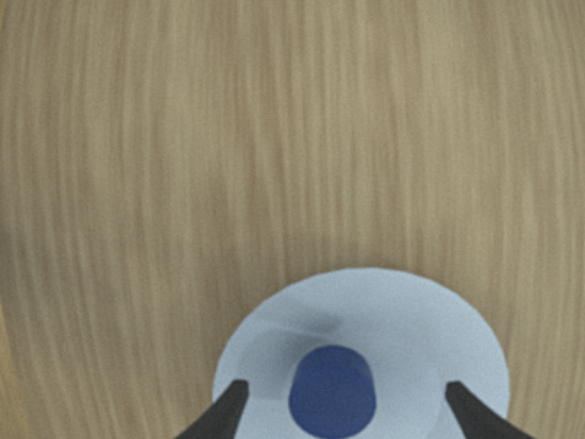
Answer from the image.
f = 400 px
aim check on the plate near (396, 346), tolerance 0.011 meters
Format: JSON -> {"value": false}
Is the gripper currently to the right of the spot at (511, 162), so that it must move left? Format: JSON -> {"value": false}
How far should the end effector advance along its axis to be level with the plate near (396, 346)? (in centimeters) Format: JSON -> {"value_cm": 3.1}
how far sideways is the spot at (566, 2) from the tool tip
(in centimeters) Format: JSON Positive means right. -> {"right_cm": 12.3}
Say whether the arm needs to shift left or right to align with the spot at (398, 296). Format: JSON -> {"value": "right"}
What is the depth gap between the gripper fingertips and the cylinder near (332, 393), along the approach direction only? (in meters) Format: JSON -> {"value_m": 0.008}
